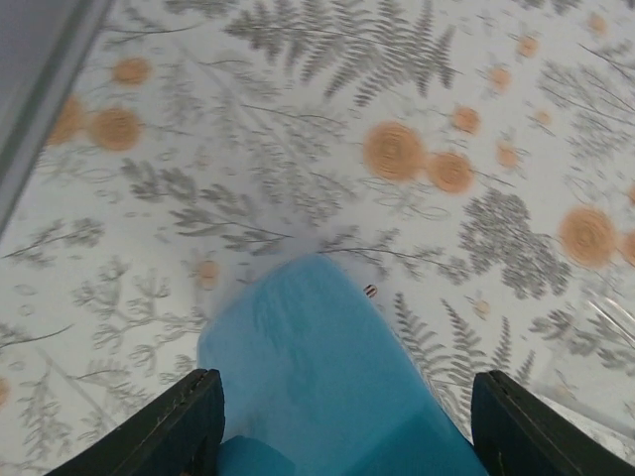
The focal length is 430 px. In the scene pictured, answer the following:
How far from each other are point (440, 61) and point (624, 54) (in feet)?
0.480

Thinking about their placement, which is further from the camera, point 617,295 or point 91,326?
point 617,295

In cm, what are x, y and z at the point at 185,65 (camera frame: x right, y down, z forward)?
(-8.5, -11.0, 27.9)

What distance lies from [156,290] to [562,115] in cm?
29.6

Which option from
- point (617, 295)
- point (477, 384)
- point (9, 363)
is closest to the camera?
point (477, 384)

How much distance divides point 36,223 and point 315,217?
16.3 centimetres

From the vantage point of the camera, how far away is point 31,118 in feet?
0.878

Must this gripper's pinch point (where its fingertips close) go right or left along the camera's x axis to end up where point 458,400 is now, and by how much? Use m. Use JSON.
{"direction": "right", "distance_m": 0.081}

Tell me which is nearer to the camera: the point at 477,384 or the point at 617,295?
the point at 477,384

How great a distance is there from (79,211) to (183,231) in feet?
0.200

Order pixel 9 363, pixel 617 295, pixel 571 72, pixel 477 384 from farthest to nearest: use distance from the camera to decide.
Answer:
pixel 571 72 → pixel 617 295 → pixel 9 363 → pixel 477 384

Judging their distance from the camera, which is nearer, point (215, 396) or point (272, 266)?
point (215, 396)

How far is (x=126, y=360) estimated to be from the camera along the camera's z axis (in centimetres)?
25.1

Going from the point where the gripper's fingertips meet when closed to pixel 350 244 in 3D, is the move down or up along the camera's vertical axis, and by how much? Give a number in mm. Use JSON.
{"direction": "up", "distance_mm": 30}

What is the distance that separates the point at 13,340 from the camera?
0.814ft

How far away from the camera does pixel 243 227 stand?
267mm

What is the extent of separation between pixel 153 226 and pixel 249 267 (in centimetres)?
6.2

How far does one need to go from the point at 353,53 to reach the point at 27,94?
0.207m

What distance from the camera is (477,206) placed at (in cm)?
28.0

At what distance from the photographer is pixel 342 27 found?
0.956ft

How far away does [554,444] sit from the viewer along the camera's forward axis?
0.059m

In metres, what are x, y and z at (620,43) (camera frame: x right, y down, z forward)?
(0.228, -0.147, 0.307)

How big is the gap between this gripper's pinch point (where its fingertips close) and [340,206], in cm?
18.6

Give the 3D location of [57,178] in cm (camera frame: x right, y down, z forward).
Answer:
(-15.5, -3.6, 26.3)

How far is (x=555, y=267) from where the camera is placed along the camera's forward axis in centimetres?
27.8

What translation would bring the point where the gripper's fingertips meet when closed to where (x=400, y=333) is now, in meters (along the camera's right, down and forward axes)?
(0.045, 0.025, 0.169)

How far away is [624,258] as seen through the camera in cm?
28.3
